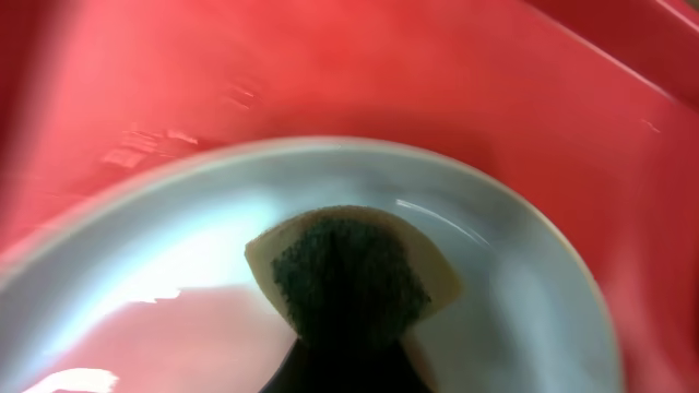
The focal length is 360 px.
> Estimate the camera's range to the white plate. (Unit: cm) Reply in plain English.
The distance from the camera to the white plate comes out to 9.0 centimeters.
